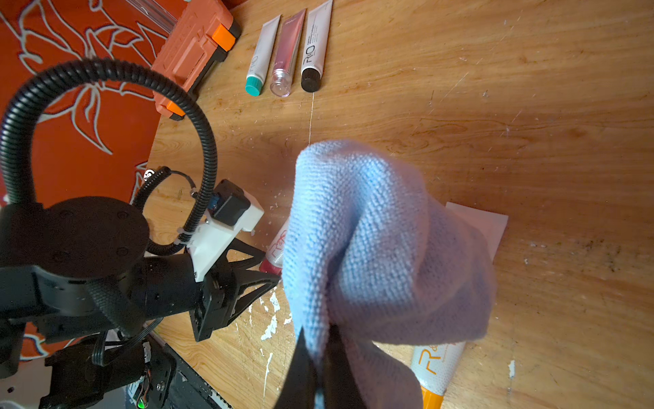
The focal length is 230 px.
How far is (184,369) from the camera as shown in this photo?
388mm

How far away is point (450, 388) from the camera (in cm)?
20.2

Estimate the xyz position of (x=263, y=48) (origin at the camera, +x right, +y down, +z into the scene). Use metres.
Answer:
(-0.106, -0.265, 0.433)

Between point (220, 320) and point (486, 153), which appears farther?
point (220, 320)

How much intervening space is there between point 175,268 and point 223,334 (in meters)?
0.188

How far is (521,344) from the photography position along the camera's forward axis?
18.5cm

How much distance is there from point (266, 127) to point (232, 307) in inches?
10.96

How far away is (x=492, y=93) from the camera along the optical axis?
0.234m

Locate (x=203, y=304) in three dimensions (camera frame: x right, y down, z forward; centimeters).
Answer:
(-12.0, 10.2, 23.7)

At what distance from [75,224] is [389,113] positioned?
30.8 cm

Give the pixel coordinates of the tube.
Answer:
[278, 248]

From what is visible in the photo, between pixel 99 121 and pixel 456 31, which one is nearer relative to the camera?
pixel 456 31

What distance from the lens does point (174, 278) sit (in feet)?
0.726

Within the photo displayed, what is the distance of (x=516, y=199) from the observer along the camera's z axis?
0.676ft

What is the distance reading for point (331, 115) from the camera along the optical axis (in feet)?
1.101

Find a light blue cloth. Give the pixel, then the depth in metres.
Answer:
(383, 241), 0.077 metres

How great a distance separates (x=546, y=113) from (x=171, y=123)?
741 millimetres

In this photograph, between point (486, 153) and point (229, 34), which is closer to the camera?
point (486, 153)

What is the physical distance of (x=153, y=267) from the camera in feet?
0.702
